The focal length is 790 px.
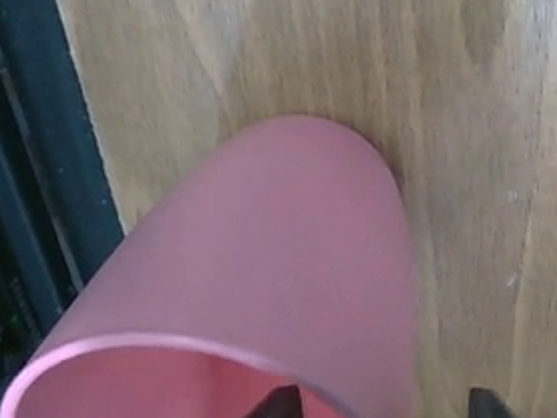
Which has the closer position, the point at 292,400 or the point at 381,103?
the point at 292,400

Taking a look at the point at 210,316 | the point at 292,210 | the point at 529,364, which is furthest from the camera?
the point at 529,364

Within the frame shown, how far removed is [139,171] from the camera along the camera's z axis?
0.25 metres

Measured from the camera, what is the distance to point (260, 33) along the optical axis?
0.22 meters

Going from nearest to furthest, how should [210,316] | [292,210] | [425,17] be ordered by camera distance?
[210,316]
[292,210]
[425,17]

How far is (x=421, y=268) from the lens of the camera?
25.3 centimetres

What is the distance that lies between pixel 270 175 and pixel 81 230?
0.377ft

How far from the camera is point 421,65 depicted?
0.690 feet

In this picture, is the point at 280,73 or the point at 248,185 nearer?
the point at 248,185

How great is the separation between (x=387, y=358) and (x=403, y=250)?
0.04 meters

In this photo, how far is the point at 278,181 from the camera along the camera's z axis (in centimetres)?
17.5

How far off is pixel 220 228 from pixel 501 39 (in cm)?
9.5

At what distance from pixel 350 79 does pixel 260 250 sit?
0.276 feet

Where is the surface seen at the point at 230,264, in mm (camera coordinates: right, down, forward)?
(-8, 10, 144)

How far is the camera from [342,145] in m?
0.21

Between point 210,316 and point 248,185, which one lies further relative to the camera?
point 248,185

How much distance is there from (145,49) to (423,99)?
77 mm

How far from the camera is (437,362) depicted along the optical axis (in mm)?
276

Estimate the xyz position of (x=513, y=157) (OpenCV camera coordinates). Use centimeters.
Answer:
(6.7, -1.5, 22.1)

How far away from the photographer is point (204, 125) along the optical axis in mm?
238

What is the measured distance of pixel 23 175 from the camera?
26.0cm

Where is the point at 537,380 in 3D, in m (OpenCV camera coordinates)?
(0.093, 0.062, 0.272)

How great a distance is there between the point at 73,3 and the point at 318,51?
0.07 meters
